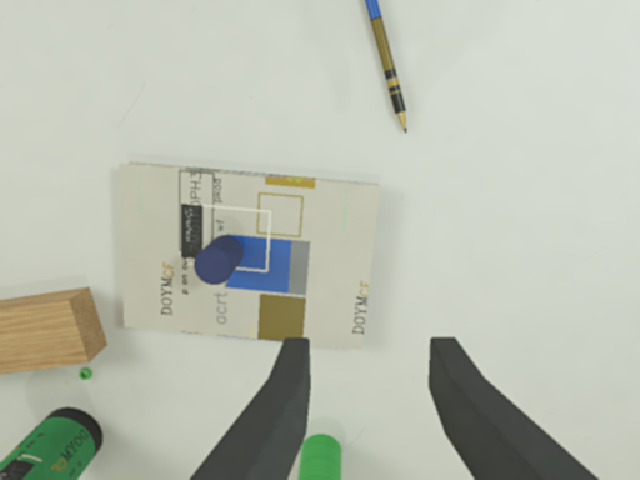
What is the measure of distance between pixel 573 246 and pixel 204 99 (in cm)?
30.9

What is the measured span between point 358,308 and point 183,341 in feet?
0.520

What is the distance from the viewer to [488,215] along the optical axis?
13.86 inches

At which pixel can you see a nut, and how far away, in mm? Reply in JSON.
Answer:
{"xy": [83, 375], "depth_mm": 405}

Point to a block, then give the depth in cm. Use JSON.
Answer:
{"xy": [49, 330], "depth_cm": 36.3}

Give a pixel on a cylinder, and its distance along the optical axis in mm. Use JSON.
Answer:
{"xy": [219, 260], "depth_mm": 314}

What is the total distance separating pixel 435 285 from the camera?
14.52 inches

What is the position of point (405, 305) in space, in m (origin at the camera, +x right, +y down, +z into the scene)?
(0.071, 0.055, 0.375)

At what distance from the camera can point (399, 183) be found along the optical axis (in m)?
0.349

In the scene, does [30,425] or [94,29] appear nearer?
[94,29]

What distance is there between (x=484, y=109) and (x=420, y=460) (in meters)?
0.311

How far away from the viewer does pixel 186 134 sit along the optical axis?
0.348 meters

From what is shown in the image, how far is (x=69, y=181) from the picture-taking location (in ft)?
1.189

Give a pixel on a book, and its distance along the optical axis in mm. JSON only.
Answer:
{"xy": [279, 265], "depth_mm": 353}

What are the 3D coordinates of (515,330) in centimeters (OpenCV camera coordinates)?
(16.4, 7.6, 37.5)

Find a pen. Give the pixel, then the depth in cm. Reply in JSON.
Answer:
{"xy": [386, 60], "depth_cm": 31.9}

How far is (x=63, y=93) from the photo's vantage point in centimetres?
34.5

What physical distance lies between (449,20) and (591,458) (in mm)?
392

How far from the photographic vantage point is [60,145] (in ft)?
1.166

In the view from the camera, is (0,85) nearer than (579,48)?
No

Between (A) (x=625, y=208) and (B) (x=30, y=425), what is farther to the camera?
(B) (x=30, y=425)

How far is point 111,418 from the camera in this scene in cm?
41.8
